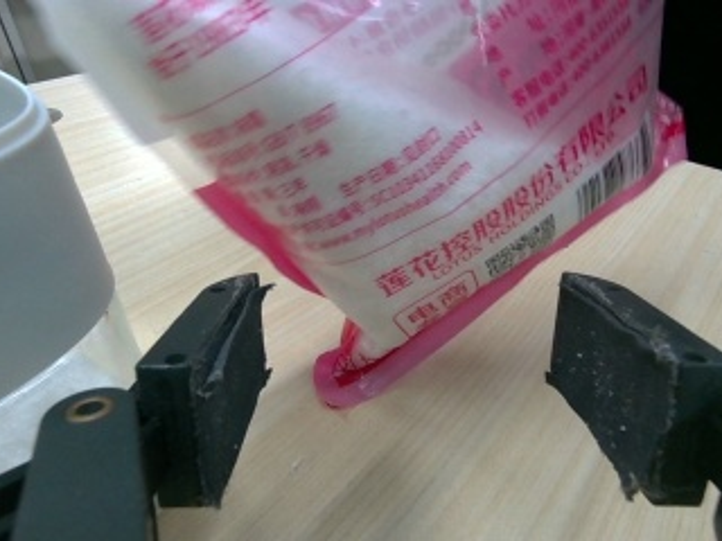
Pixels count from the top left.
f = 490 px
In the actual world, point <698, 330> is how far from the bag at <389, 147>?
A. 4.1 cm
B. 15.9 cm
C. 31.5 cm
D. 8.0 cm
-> B.
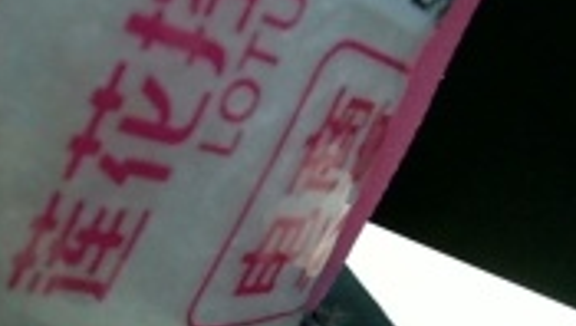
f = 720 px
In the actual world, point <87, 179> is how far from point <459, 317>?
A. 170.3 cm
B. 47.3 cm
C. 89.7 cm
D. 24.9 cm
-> D.
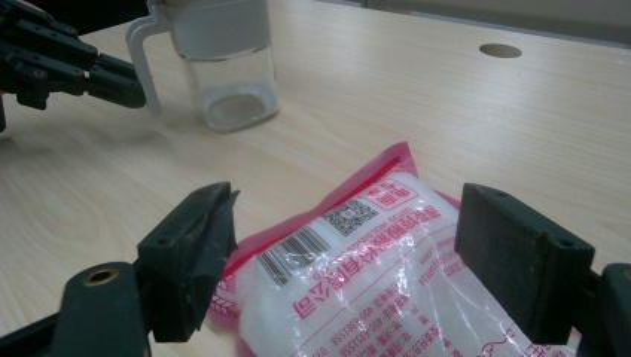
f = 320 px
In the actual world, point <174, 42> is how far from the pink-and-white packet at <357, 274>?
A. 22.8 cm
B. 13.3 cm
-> A.
